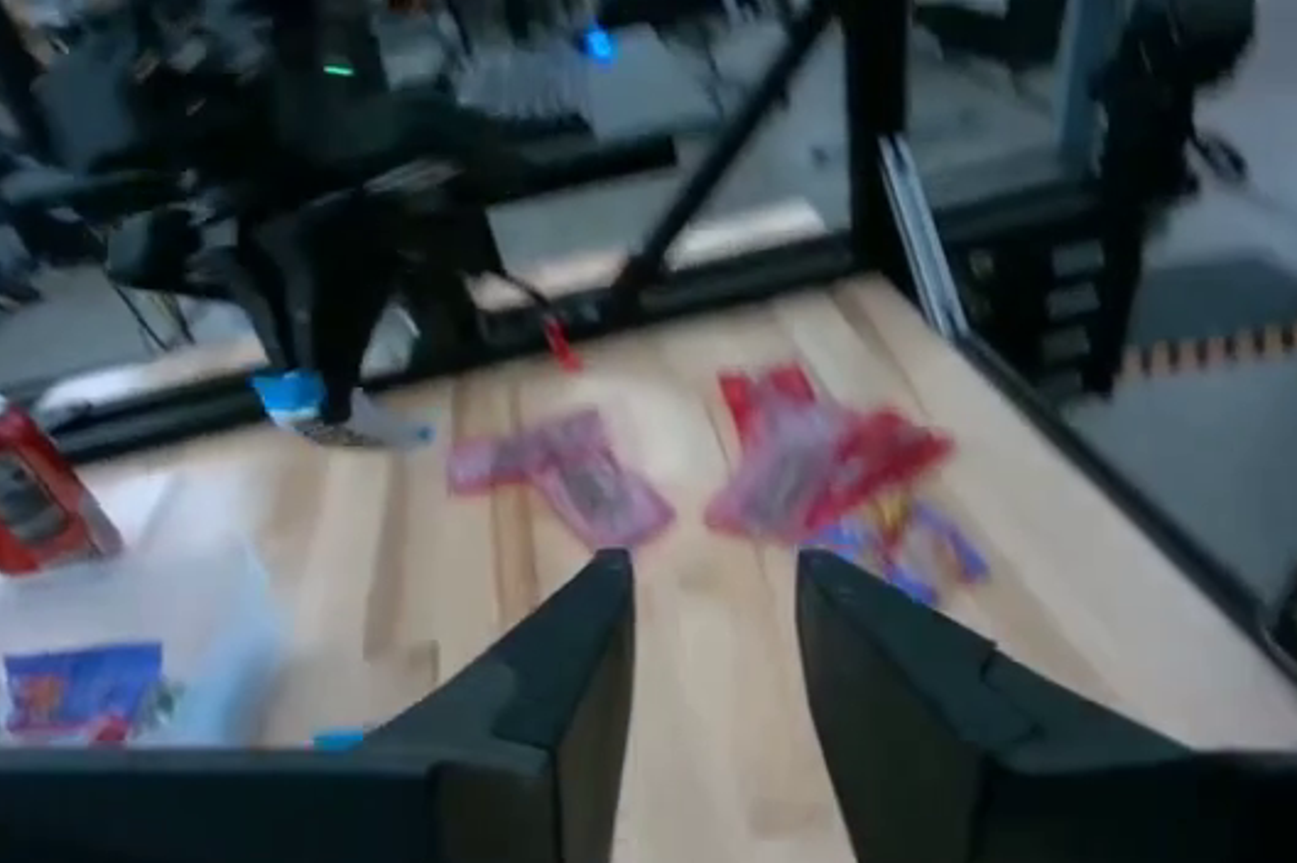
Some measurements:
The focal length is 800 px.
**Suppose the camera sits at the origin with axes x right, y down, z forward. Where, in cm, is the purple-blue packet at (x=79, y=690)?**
(-28.6, 12.4, 39.8)

